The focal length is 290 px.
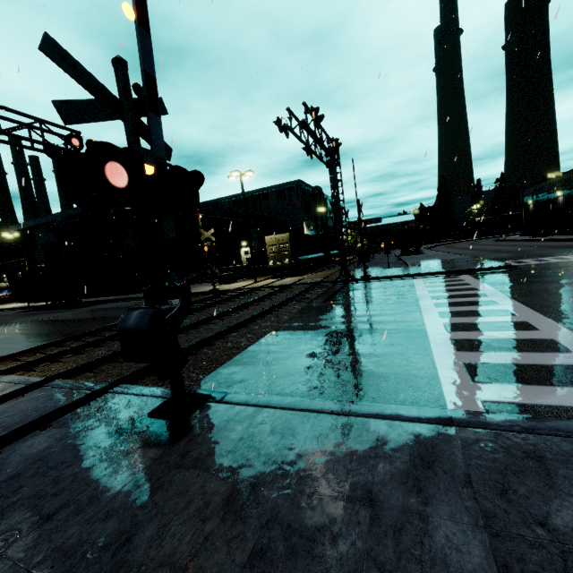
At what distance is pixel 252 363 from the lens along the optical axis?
22.4ft

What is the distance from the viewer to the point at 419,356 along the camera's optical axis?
19.6 feet

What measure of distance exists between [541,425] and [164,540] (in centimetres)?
387

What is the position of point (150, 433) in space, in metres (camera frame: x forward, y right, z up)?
(3.94, -1.86, -2.02)

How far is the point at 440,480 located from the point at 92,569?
9.62 feet

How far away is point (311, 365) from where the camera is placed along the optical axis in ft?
20.4

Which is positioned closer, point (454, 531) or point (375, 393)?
point (454, 531)

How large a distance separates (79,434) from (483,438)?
17.2 ft

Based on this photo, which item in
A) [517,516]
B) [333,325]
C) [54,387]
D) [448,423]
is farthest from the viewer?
[333,325]

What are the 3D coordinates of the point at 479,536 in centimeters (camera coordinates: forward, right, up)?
(207, 140, -181)

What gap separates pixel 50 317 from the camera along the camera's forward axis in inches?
858

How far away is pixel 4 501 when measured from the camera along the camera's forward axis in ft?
9.91

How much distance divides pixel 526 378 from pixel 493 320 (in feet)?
11.8

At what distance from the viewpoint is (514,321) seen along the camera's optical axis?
24.2 feet

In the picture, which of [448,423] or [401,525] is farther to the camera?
[448,423]

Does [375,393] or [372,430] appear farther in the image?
[375,393]

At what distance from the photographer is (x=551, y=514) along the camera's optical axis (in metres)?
2.17

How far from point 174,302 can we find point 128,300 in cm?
848

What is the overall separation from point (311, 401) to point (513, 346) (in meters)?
4.61

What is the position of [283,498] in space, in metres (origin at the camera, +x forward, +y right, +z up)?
(2.62, -0.03, -1.93)

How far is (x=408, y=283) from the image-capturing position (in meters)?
15.9

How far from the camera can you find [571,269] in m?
13.6

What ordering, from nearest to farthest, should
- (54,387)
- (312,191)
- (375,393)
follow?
(375,393)
(54,387)
(312,191)
